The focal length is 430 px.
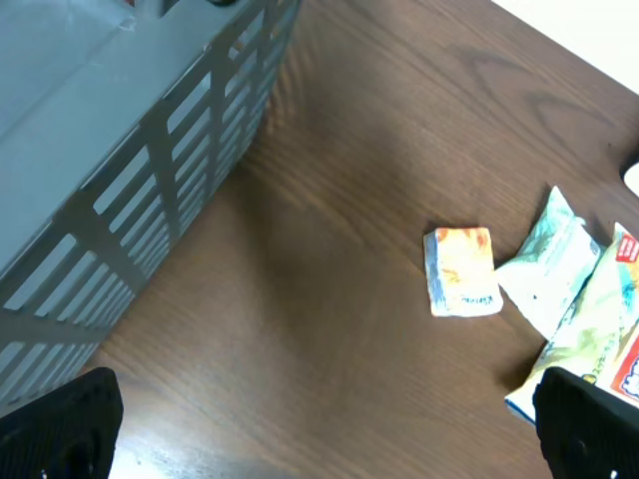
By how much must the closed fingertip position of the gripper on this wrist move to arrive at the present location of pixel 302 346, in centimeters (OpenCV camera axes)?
(-1.3, 5.2, 25.0)

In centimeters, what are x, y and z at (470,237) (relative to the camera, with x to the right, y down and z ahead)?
(13.1, -0.2, 37.2)

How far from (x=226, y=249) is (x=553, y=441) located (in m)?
0.298

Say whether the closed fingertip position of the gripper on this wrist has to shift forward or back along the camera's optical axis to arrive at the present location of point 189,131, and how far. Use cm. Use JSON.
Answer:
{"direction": "forward", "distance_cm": 8.9}

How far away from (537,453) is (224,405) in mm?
263

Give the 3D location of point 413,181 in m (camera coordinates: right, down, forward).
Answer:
(0.089, -0.055, 0.410)

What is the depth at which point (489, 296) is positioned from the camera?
359mm

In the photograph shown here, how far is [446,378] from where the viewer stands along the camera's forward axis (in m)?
0.361

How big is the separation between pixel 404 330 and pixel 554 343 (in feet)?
0.444

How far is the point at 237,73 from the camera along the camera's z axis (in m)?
0.185

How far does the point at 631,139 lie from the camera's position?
48.2cm

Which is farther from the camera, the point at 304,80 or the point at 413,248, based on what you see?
the point at 304,80

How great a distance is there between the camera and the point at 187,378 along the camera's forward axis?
0.322m

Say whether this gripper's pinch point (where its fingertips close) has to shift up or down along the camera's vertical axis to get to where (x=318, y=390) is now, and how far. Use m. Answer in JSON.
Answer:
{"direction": "down", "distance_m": 0.085}

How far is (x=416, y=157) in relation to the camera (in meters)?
0.418

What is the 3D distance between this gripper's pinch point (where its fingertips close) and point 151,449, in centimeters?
26.6

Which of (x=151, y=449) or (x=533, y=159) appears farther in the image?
(x=533, y=159)

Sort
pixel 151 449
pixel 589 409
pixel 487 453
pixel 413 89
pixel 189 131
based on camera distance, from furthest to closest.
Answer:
pixel 413 89 > pixel 487 453 > pixel 151 449 > pixel 189 131 > pixel 589 409

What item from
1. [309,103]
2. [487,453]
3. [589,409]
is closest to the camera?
[589,409]

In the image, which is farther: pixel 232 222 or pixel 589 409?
pixel 232 222

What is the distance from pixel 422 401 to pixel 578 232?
20.9cm

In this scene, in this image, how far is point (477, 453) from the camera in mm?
348

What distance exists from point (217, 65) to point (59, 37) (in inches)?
11.17

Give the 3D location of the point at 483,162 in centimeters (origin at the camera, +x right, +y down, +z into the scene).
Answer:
(16.5, -7.7, 43.2)

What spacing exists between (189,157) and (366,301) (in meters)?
0.216

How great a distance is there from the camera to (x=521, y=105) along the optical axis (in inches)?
18.23

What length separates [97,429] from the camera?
8.8cm
